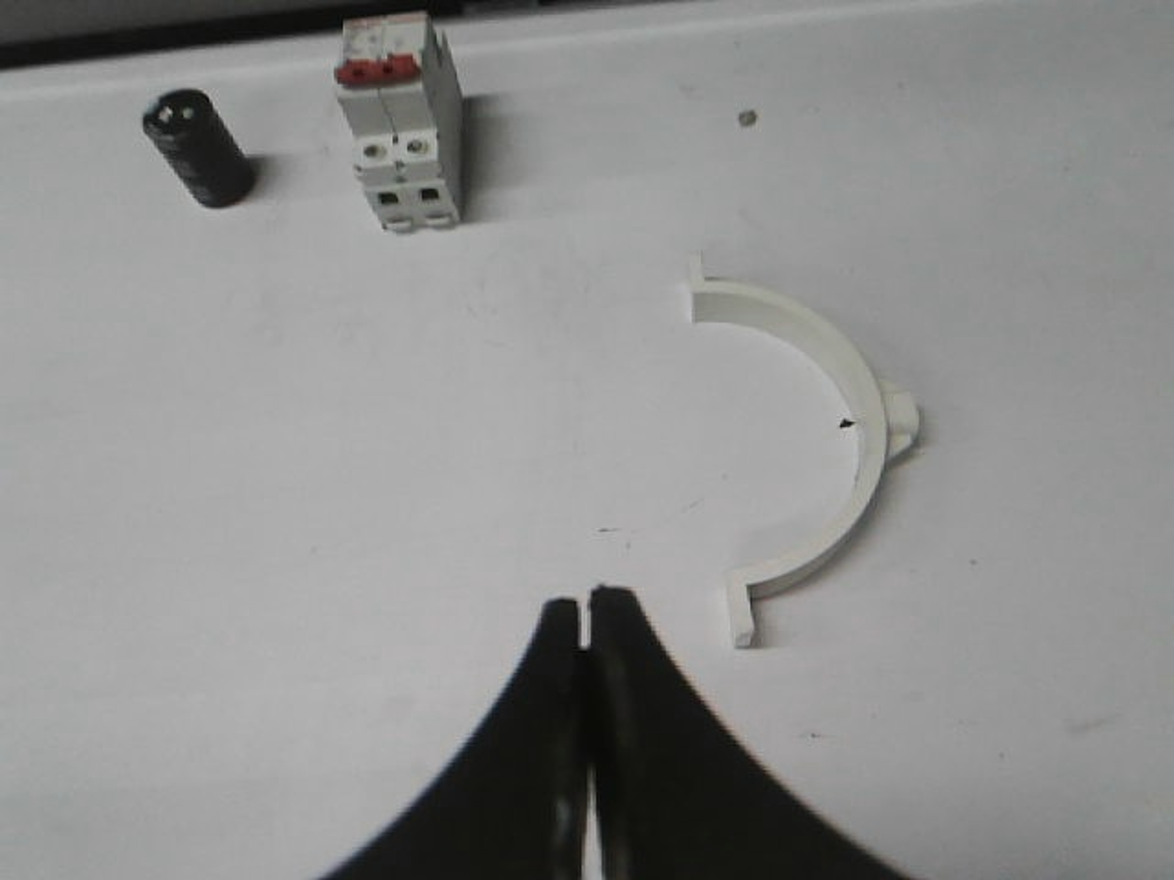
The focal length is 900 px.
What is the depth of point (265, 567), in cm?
33.4
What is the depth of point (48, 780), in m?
0.305
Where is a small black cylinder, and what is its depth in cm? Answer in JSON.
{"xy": [180, 123], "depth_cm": 38.1}
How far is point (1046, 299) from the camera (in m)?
0.354
